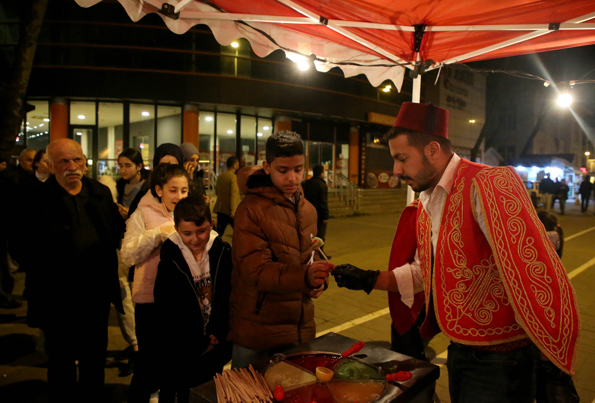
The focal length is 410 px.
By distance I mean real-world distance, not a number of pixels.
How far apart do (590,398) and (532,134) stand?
3934cm

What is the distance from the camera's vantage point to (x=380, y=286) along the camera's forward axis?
2.18m

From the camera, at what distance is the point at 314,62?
450cm

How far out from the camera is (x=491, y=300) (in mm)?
1721

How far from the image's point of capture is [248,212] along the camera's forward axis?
2.15 metres

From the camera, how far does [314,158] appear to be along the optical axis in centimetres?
2252

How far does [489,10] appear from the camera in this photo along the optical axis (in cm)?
314

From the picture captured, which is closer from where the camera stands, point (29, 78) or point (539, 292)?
point (539, 292)

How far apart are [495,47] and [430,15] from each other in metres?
1.05

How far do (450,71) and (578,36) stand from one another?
27.0 meters

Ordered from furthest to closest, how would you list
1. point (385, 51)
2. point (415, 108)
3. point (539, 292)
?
point (385, 51) > point (415, 108) > point (539, 292)

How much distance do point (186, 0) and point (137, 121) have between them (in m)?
16.1

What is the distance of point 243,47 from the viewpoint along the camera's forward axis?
17.9m

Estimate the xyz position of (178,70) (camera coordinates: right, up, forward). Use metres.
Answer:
(-4.91, 5.38, 16.69)

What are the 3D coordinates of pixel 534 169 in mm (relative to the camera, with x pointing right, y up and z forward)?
(21844, 2903, 37312)

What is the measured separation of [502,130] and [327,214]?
48.8 m

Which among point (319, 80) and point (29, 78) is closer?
point (29, 78)

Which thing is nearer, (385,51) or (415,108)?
(415,108)

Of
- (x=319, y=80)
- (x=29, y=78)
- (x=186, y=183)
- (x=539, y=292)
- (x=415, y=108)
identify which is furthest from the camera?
(x=319, y=80)

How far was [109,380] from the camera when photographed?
12.3 feet

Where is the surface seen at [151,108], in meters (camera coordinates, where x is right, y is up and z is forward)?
(-6.31, 4.01, 17.50)

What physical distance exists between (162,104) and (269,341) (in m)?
16.9

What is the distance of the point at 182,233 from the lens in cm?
272
